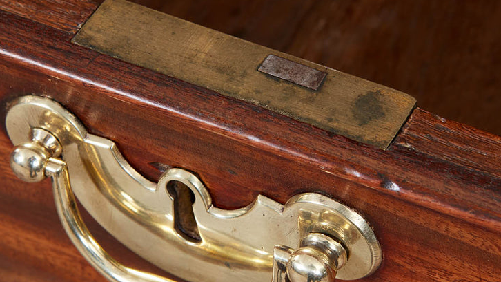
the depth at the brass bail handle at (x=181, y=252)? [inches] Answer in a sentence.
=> The z-distance from the camera to the brass bail handle at (x=181, y=252) is 13.5 inches.
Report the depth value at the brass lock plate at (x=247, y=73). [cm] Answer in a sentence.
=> The brass lock plate at (x=247, y=73) appears at a camera distance of 30.7 centimetres.
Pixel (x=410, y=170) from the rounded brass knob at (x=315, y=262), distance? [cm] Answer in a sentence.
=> The distance separating pixel (x=410, y=170) and the rounded brass knob at (x=315, y=262) is roughly 3.1 centimetres.
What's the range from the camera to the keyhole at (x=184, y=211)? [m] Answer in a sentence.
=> From where the picture was taken, the keyhole at (x=184, y=211) is about 0.338 metres away.
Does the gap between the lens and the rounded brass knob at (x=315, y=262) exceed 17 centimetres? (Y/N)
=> Y.
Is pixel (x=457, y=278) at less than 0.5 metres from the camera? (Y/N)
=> Y.
